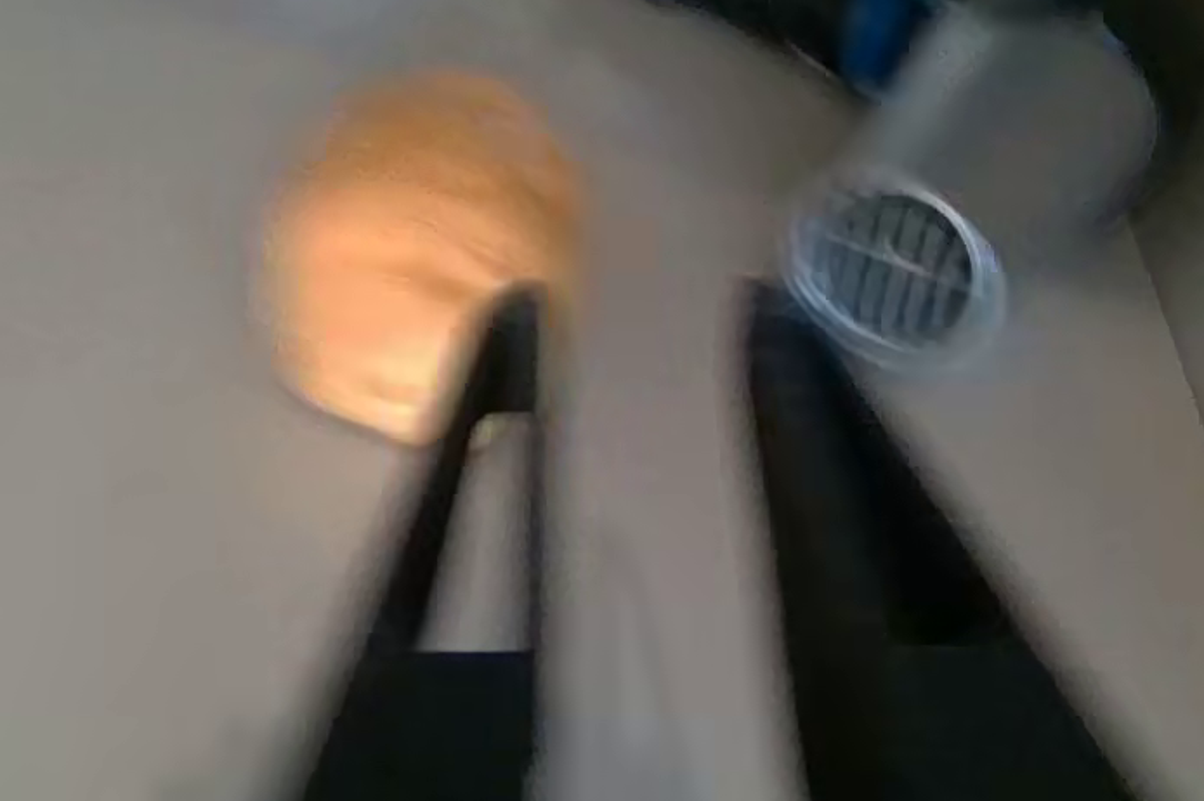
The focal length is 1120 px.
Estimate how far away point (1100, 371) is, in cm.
31.0
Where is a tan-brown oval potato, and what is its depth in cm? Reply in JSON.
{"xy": [429, 208], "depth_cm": 20.3}
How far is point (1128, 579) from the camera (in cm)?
25.5
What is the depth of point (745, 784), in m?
0.198
